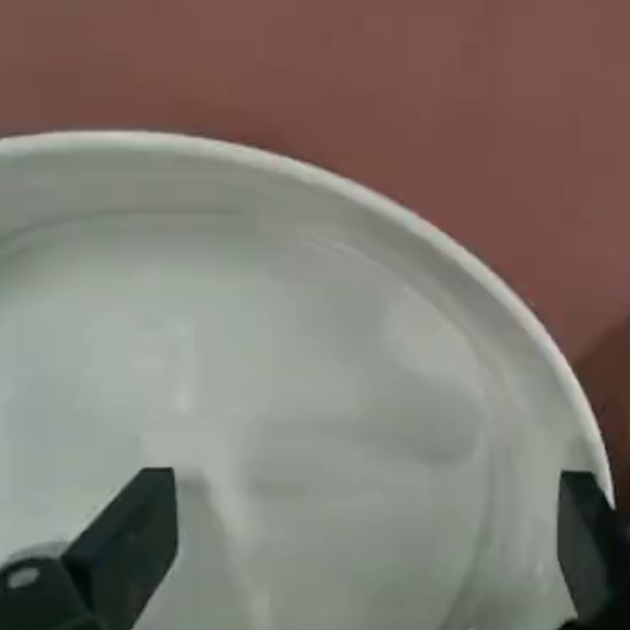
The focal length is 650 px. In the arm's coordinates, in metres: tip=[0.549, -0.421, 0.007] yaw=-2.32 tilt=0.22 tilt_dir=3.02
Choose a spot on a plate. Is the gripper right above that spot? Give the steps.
Plate: at (98, 304)
Spot straight below the gripper: (371, 478)
Error right in the image ≈ -0.058 m
Error up in the image ≈ 0.046 m
Image right, in the arm's axes = (cos(yaw), sin(yaw)) = (cos(-2.32), sin(-2.32)) = (-0.681, -0.732)
Image up, in the arm's axes = (-sin(yaw), cos(yaw)) = (0.732, -0.681)
Move = error right × image right + error up × image up = -0.058 × (-0.681, -0.732) + 0.046 × (0.732, -0.681) = (0.073, 0.011) m
Goal = tip + move = (0.549, -0.421) + (0.073, 0.011) = (0.622, -0.410) m
Length of the move = √(0.073² + 0.011²) = 0.074 m
Lined up (within 0.02 m)? 0.074 ≥ 0.02, so no
